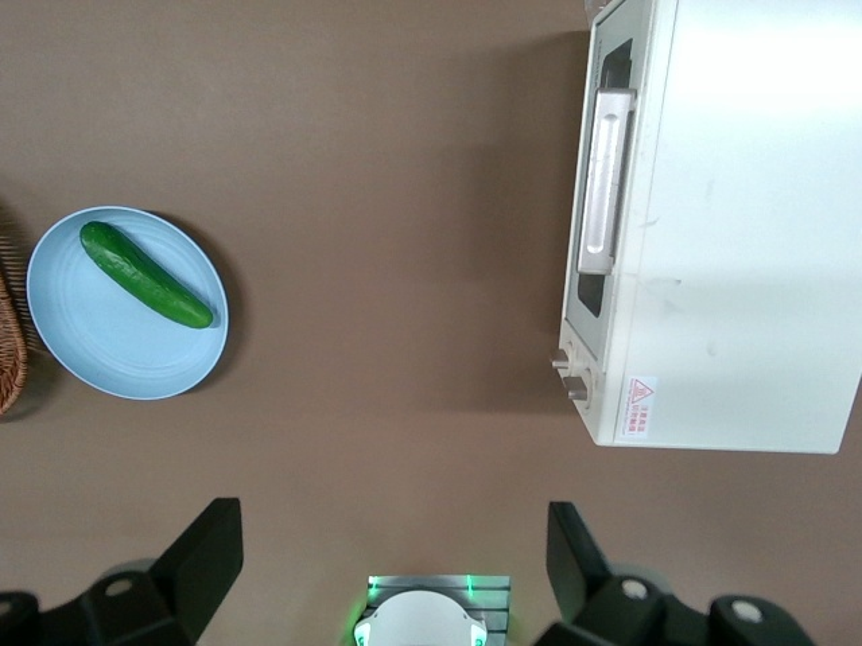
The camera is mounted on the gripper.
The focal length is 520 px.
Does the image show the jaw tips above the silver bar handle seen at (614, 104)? No.
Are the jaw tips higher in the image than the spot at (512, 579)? Yes.
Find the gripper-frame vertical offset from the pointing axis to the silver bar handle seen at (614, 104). Up by 7.1 in.
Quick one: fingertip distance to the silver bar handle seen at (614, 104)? 12.8 in.
